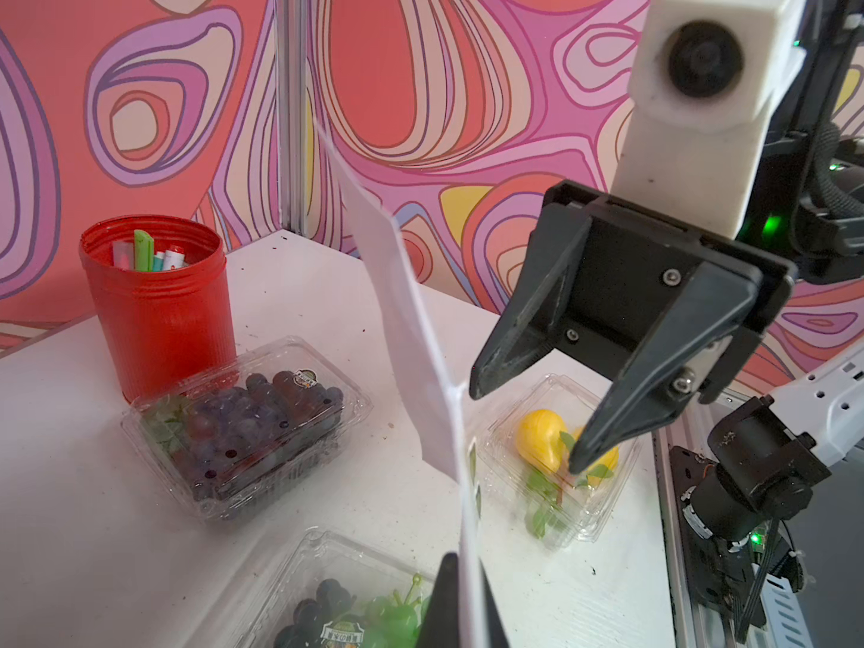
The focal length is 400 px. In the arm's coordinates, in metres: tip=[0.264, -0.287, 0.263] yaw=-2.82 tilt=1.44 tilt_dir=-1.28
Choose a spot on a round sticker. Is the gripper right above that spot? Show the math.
Round sticker: pixel (341, 638)
Spot straight below the gripper: below the image
Error right in the image ≈ -0.029 m
Error up in the image ≈ 0.056 m
Image right, in the arm's axes = (cos(yaw), sin(yaw)) = (cos(-2.82), sin(-2.82)) = (-0.949, -0.316)
Image up, in the arm's axes = (-sin(yaw), cos(yaw)) = (0.316, -0.949)
Move = error right · image right + error up · image up = -0.029 · (-0.949, -0.316) + 0.056 · (0.316, -0.949) = (0.045, -0.044) m
Target = tip + move = (0.264, -0.287) + (0.045, -0.044) = (0.309, -0.331) m
Length of the move = √(0.045² + (-0.044)²) = 0.063 m
Lined up (within 0.02 m)? 0.063 ≥ 0.02, so no
